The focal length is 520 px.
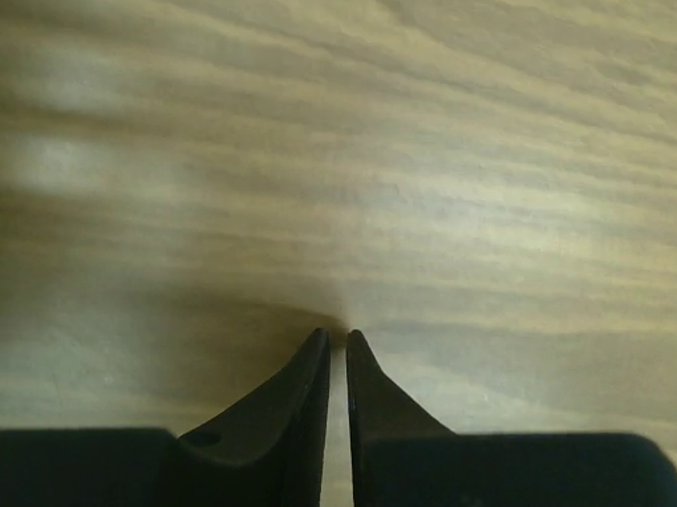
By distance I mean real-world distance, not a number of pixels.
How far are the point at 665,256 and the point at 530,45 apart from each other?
0.085 meters

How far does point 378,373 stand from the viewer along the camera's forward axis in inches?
4.20

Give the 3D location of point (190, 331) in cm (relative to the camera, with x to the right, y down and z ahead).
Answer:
(-4.1, 2.1, 14.4)

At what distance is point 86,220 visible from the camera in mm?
134

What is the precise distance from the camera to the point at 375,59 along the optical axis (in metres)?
0.140

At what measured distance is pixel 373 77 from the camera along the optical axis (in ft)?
0.462

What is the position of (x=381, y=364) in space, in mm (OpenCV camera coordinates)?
(13, 34, 157)

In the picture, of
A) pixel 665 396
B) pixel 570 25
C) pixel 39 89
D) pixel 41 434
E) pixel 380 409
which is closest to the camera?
pixel 41 434

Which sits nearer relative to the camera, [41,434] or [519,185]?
[41,434]

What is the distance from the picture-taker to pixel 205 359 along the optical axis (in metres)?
0.146

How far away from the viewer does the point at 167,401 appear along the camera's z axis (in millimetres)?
147

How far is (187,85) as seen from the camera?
13.3 centimetres

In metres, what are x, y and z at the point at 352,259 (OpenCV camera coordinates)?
(0.004, 0.002, 0.149)

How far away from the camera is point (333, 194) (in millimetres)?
145

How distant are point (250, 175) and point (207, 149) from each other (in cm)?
1.3

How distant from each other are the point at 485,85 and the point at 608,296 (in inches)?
3.19

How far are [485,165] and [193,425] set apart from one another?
11.4 cm

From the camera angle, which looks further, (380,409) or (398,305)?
(398,305)

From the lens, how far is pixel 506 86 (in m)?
0.148

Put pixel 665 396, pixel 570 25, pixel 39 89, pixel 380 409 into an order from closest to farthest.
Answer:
1. pixel 380 409
2. pixel 39 89
3. pixel 570 25
4. pixel 665 396

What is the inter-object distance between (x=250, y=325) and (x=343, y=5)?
0.089 m

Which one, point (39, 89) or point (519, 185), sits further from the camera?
point (519, 185)

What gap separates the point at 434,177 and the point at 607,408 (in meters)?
0.105
